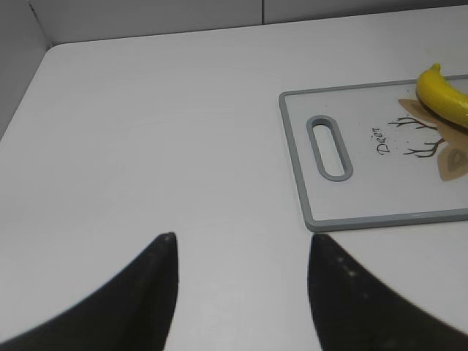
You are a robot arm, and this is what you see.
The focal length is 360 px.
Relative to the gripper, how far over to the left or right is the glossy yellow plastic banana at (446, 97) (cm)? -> right by 25
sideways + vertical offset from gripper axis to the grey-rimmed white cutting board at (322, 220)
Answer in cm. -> right by 9 and down by 12
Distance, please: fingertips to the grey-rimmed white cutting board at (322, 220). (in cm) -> 27
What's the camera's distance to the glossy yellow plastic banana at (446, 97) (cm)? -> 44
